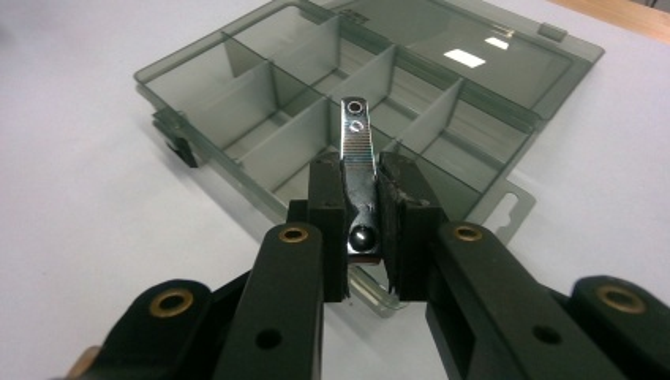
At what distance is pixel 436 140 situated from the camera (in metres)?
0.225

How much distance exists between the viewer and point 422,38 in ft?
0.939

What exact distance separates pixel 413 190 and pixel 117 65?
0.286m

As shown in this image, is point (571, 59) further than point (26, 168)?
Yes

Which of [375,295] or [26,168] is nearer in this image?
[375,295]

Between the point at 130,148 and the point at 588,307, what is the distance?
0.248m

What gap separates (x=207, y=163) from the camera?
0.708 ft

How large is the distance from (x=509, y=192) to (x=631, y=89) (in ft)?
0.487

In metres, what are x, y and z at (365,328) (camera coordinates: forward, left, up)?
(0.163, -0.015, -0.066)

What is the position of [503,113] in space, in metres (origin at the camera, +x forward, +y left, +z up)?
(0.194, -0.096, 0.043)

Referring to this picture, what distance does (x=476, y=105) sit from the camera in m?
0.202

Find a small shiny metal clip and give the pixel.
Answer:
(357, 162)

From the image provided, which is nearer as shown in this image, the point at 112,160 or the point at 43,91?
the point at 112,160

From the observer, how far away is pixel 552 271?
0.177m

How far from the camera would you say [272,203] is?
157mm

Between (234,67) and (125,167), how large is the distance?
99 mm

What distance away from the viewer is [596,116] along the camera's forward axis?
0.238 metres

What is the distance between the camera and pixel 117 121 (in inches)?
9.40
